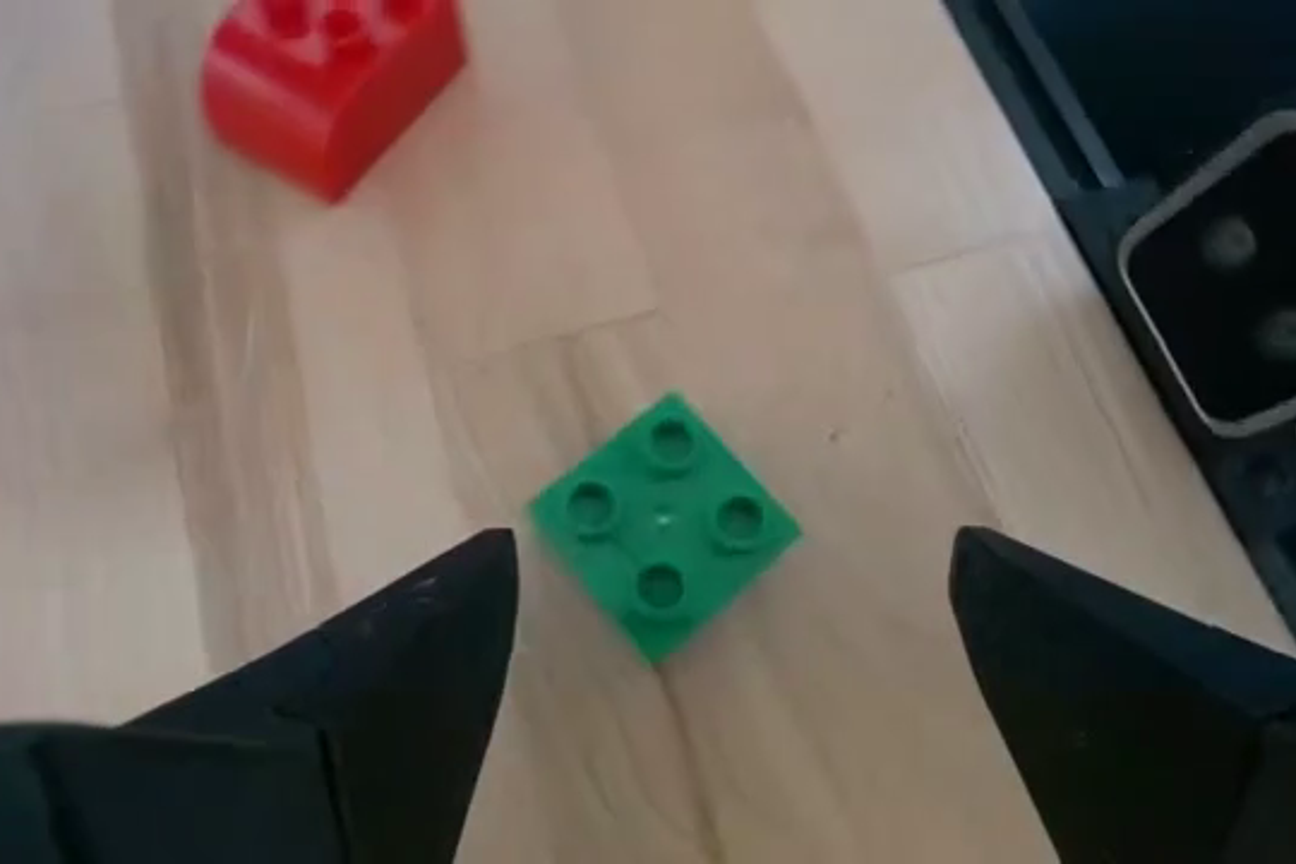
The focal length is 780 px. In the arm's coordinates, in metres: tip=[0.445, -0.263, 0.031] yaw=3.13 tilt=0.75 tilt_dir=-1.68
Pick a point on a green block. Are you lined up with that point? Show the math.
Green block: pixel (666, 526)
Going straight down, the gripper lands at: (718, 594)
Gap right in the image ≈ -0.008 m
Gap up in the image ≈ 0.011 m
Image right, in the arm's axes = (cos(yaw), sin(yaw)) = (cos(3.13), sin(3.13)) = (-1.000, 0.012)
Image up, in the arm's axes = (-sin(yaw), cos(yaw)) = (-0.012, -1.000)
Move = gap right * image right + gap up * image up = -0.008 * (-1.000, 0.012) + 0.011 * (-0.012, -1.000) = (0.008, -0.011) m
Goal = tip + move = (0.445, -0.263) + (0.008, -0.011) = (0.453, -0.274) m
Distance to move = sqrt(0.008^2 + (-0.011)^2) = 0.014 m
Lined up (within 0.02 m)? 0.014 < 0.02, so yes
